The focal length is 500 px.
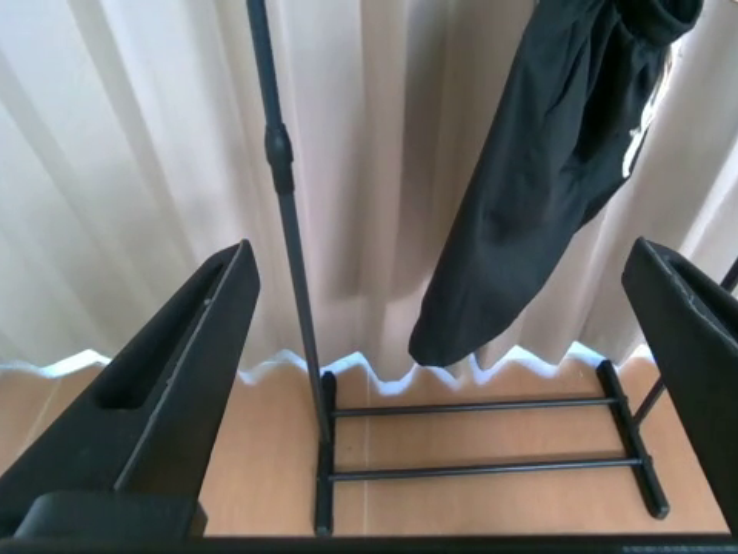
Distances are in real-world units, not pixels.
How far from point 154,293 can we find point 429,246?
2.170ft

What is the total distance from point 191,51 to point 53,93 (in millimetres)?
253

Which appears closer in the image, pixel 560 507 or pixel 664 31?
pixel 664 31

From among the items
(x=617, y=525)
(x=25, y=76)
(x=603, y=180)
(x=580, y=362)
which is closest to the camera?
(x=603, y=180)

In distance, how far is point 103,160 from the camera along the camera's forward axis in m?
0.94

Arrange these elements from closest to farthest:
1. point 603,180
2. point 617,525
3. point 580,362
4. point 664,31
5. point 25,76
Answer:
point 664,31 < point 603,180 < point 25,76 < point 617,525 < point 580,362

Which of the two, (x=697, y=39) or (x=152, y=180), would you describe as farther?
(x=152, y=180)

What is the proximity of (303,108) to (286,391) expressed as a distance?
81.9cm

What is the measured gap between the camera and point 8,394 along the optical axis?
57.23 inches

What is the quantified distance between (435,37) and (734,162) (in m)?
0.60

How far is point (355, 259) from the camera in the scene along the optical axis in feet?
3.73

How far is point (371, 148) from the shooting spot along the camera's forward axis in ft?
2.99

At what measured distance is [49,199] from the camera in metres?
1.02

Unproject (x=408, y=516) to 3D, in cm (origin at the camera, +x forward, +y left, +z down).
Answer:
(112.9, -8.9, 54.2)

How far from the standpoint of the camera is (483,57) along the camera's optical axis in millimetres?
774

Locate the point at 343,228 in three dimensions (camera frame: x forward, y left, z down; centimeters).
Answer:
(105.9, 5.2, -10.1)

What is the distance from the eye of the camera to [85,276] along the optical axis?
3.895 feet

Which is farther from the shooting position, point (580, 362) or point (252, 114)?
point (580, 362)

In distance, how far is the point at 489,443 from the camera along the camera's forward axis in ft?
4.08

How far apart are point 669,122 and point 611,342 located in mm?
653

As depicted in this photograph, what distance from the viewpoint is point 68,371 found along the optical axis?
1.49 m

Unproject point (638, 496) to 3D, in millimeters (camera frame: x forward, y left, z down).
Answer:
(1131, -635, 517)

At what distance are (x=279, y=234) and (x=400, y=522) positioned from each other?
0.69m
